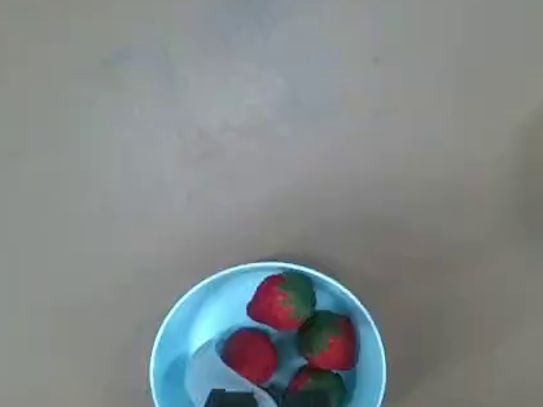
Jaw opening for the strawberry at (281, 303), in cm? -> 3.2 centimeters
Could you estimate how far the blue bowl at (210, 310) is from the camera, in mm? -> 282 millimeters
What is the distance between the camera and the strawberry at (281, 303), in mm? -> 259 millimeters
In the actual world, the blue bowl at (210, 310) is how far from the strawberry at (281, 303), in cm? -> 4.7 centimeters
